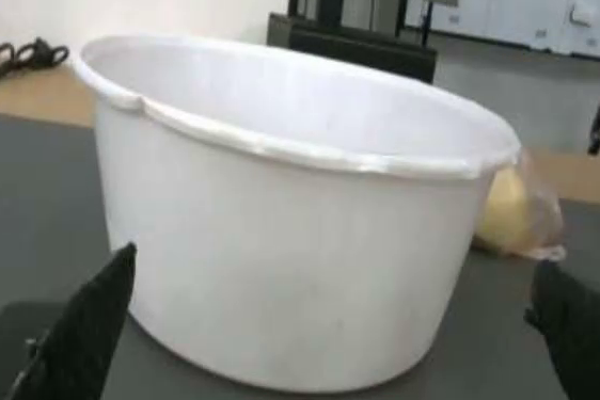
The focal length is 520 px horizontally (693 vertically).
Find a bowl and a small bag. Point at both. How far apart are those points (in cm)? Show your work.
Bowl: at (293, 210), depth ≈ 18.9 cm
Small bag: at (517, 208), depth ≈ 38.8 cm
Offset across the image ≈ 17.0 cm
Depth offset = 38.8 − 18.9 = 19.9 cm
Distance = √(offset across the image² + depth offset²) = √(17.0² + 19.9²) = 26.2 cm
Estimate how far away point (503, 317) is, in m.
0.324
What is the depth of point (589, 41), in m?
2.884
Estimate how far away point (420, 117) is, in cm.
33.7
